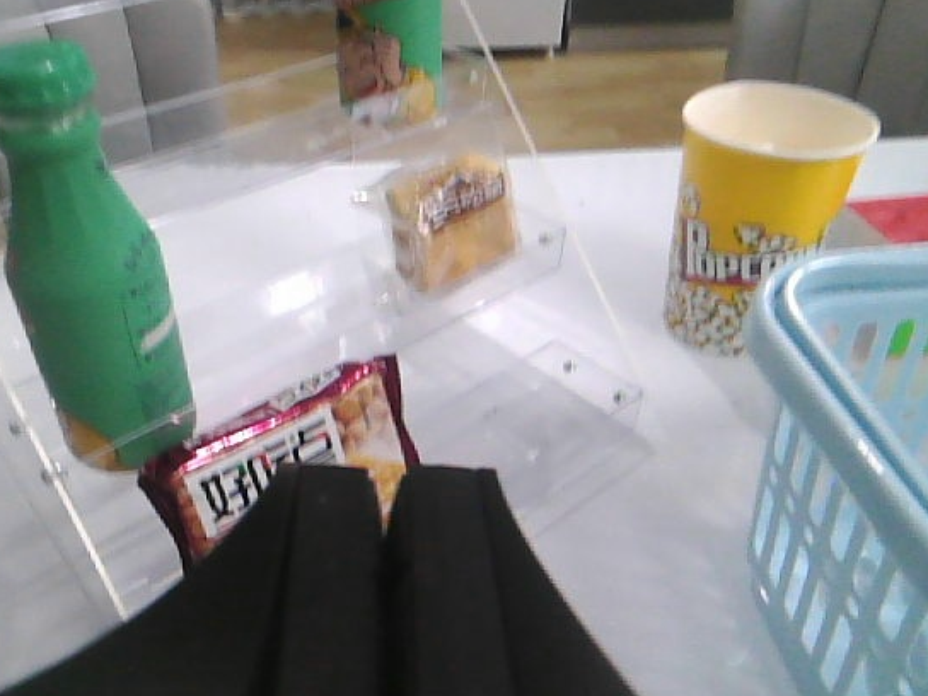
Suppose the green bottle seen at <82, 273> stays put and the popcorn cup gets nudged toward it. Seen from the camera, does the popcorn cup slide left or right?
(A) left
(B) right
(A)
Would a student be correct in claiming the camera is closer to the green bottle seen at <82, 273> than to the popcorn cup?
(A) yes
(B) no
(A)
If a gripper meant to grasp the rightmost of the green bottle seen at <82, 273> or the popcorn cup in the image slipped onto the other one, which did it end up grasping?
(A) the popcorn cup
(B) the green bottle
(B)
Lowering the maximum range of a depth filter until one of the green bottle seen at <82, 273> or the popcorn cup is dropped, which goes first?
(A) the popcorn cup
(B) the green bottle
(A)
